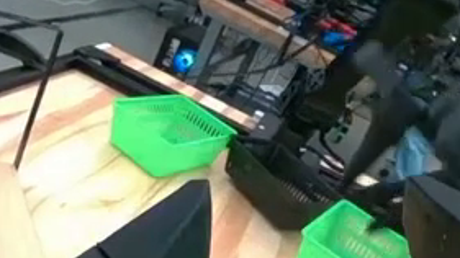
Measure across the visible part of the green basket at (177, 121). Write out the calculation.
Physical size ≈ 14.9 cm
Edges: (118, 99), (208, 164)
Apparent size = √((208 - 118)² + (164 - 99)²) = 111 px
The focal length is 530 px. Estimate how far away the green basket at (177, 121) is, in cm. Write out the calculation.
Depth = focal length × physical size / apparent size = 530 × 14.9 / 111 = 71.1 cm
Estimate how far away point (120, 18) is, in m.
3.89
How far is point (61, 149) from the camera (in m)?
0.61
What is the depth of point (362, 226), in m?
0.69
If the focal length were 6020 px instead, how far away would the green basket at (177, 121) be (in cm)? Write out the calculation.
Depth = focal length × physical size / apparent size = 6020 × 14.9 / 111 = 808.1 cm
